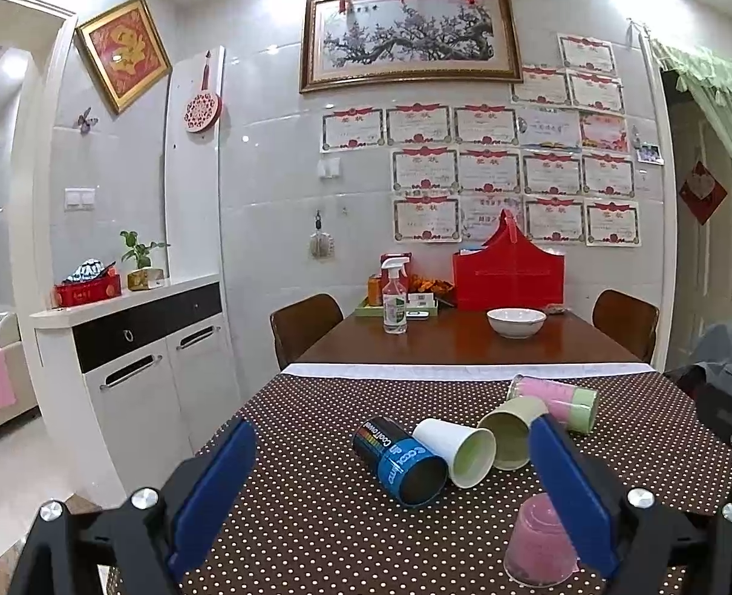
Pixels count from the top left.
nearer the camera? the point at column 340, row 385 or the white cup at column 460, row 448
the white cup at column 460, row 448

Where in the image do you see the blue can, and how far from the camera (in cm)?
column 403, row 460, 35.9 cm

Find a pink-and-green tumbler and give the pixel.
column 557, row 396

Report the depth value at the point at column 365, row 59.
142.5 cm

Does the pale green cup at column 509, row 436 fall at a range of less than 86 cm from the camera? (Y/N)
Y

